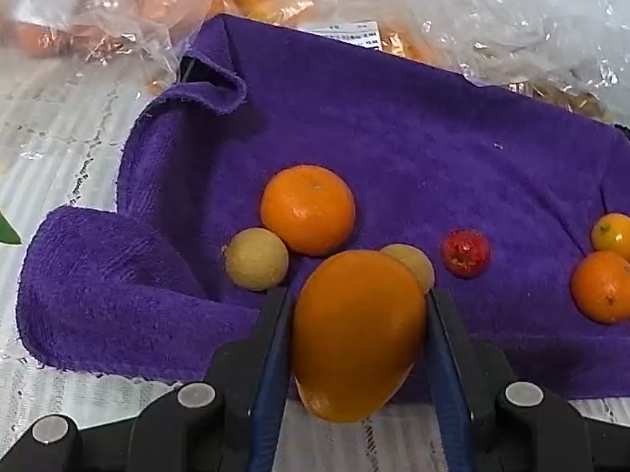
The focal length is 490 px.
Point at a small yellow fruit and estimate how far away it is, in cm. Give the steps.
Pixel: (256, 259)
Opposite edges: (225, 259), (289, 259)
Apparent size = 289 - 225 = 64 px
Physical size ~ 2.4 cm
Depth = focal length * physical size / apparent size = 490 * 2.4 / 64 = 18.4 cm
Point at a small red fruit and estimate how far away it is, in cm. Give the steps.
Pixel: (465, 251)
Opposite edges: (441, 253), (490, 253)
Apparent size = 490 - 441 = 49 px
Physical size ~ 2.4 cm
Depth = focal length * physical size / apparent size = 490 * 2.4 / 49 = 24.0 cm
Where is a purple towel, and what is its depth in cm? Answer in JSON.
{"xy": [132, 291], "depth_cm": 13.1}
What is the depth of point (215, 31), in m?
0.265
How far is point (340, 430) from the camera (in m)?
0.160
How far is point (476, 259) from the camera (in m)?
0.223
